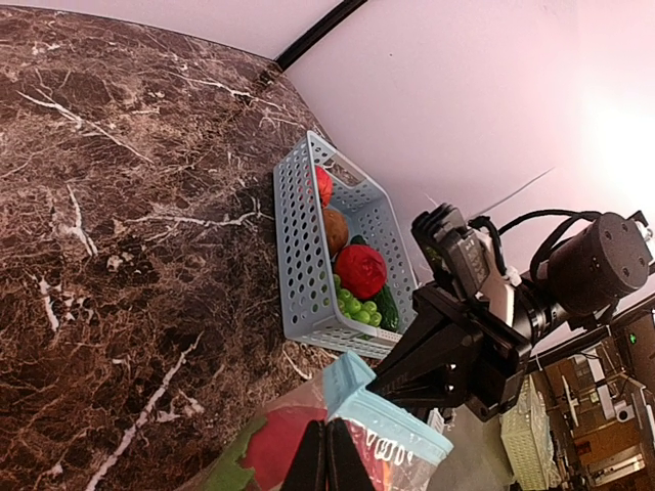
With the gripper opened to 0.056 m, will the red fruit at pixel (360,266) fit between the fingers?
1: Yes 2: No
2
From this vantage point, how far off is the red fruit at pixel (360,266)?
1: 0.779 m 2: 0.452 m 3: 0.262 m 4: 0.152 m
2
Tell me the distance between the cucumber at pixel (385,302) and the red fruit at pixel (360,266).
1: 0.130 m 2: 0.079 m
2
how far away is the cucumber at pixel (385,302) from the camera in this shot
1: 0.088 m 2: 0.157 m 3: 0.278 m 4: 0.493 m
4
